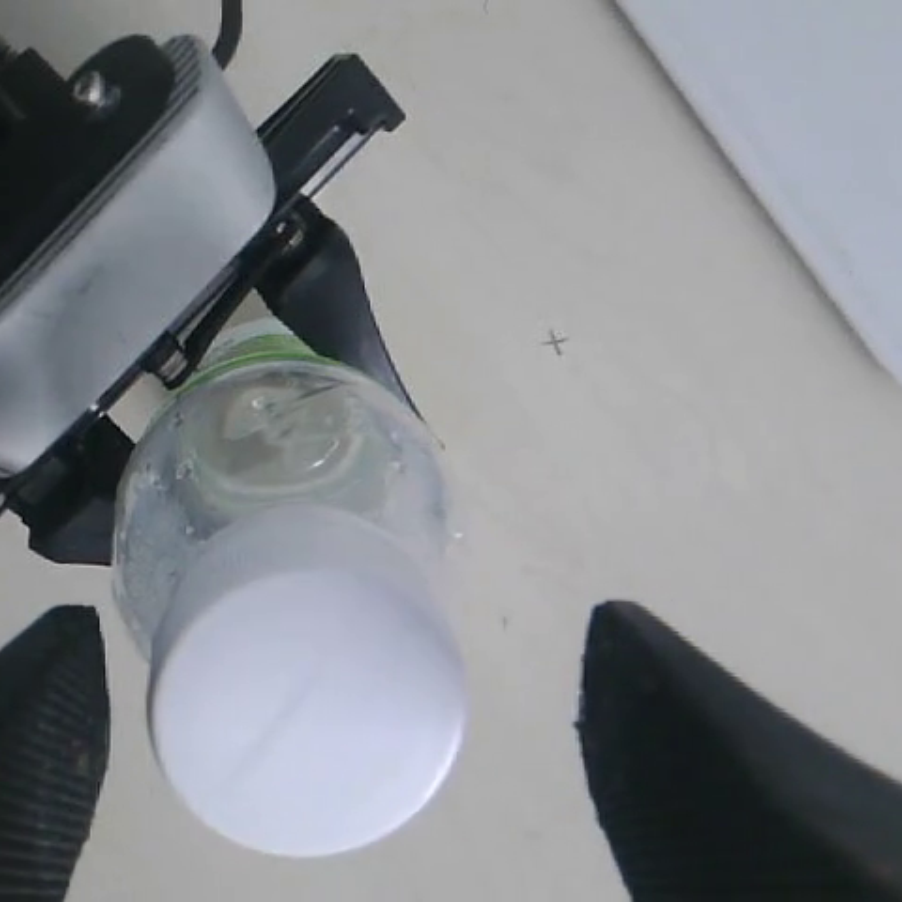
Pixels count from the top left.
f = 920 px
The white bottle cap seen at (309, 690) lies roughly 0.7 cm from the fingertips.
